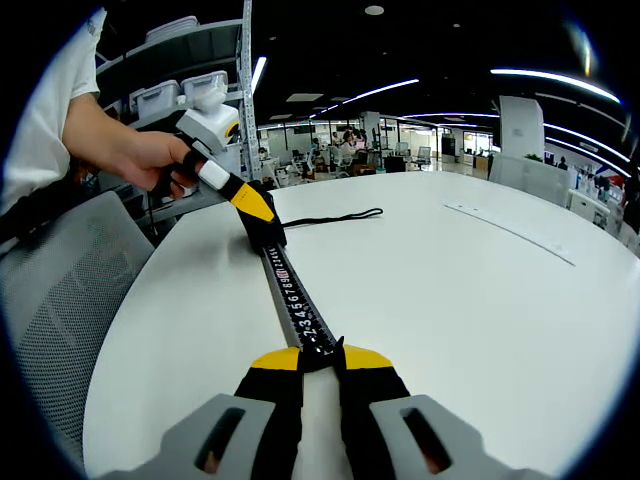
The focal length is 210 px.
Find the distance between the spot located at (290, 295) and the camera. Use a full sentence.
Answer:
The spot located at (290, 295) is at a depth of 16.2 centimetres.
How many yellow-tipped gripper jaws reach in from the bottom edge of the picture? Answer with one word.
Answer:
Two
Measure how far the point at (439, 332) and the point at (342, 246) are from each other. Use a full sentence.
Answer:
Measured point to point, the point at (439, 332) and the point at (342, 246) are 16.2 centimetres apart.
How long would a straight line from the case located at (265, 234) to the spot located at (290, 295) be? Use a full sentence.
Answer:
The distance separating the case located at (265, 234) and the spot located at (290, 295) is roughly 10.9 centimetres.
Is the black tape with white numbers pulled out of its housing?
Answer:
Yes, it's pulled out.
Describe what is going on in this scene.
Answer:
In an open office, a gripper holds the end of a black tape measure over a white table while a hand on the left holds another yellow and black tool at the tape's housing. A long, thin white strip lies on the right of the table. Shelves with bins stand on the left, and desks and chairs fill the background.
